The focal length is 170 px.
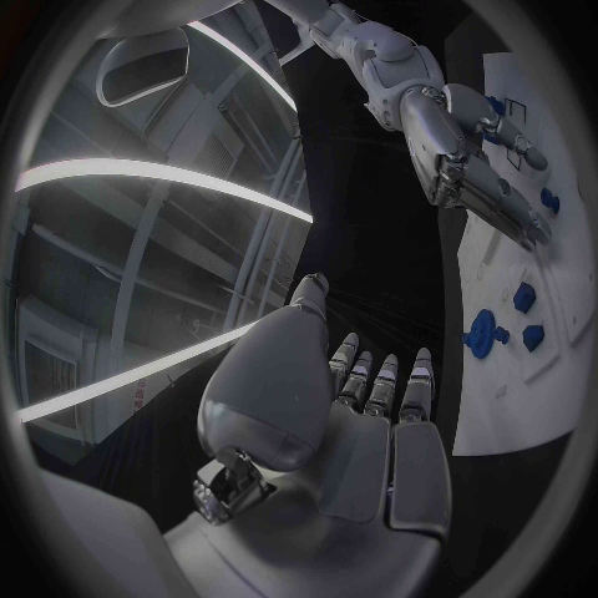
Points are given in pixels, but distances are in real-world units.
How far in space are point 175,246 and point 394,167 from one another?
2.58 m

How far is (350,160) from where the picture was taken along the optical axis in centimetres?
115.9

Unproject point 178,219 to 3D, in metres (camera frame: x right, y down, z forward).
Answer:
(-1.673, -0.866, 1.834)

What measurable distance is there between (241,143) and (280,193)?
43.91 inches

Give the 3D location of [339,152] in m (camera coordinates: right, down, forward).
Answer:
(0.318, -0.981, 1.182)

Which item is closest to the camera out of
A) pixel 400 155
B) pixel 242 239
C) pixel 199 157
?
pixel 400 155

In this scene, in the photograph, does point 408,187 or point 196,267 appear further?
point 196,267

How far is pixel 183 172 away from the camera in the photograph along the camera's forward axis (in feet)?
3.54

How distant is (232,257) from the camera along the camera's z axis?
8.911 feet

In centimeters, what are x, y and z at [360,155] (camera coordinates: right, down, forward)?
(45.9, -89.4, 107.3)

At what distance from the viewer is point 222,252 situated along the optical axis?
252.9 cm

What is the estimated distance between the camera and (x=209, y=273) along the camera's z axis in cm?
245.7

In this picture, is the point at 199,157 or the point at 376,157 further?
the point at 199,157

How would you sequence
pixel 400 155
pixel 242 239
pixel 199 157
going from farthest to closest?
1. pixel 242 239
2. pixel 199 157
3. pixel 400 155

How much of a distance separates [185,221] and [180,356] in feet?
4.80

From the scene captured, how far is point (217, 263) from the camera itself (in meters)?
2.52

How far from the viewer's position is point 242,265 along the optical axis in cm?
290.9

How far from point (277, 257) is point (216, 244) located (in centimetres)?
135.7

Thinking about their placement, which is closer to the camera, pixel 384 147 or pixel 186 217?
pixel 384 147

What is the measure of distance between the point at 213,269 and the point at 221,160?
1393 mm

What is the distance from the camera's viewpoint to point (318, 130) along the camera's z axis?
1163mm

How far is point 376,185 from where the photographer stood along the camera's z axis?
3.721ft

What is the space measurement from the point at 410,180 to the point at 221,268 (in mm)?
2694
